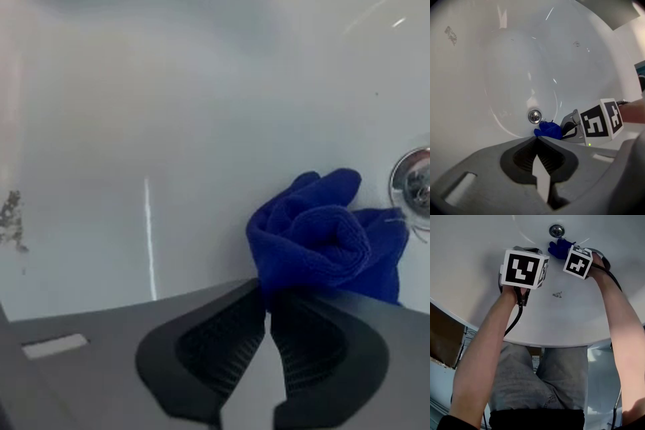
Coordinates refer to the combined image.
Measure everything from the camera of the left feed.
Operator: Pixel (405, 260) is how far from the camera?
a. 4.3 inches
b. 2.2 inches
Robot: a. 4.3 inches
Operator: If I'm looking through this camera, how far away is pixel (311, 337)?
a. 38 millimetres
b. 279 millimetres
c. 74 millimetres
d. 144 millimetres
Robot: c. 74 millimetres
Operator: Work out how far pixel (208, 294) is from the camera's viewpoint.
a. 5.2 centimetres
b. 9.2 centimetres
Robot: b. 9.2 centimetres
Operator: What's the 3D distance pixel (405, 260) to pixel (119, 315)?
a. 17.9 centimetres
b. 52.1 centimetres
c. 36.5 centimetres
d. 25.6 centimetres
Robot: a. 17.9 centimetres
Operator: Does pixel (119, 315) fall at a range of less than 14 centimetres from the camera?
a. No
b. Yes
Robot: b. Yes
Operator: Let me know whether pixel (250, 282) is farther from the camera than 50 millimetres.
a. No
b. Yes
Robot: b. Yes
